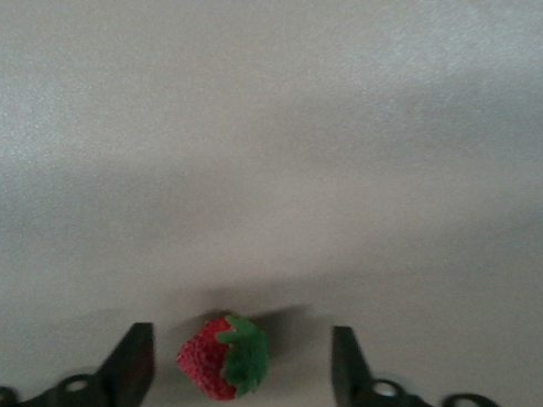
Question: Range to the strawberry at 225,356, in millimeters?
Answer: 157

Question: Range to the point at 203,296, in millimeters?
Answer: 176

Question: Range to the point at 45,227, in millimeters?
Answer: 168

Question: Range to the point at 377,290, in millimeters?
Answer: 178

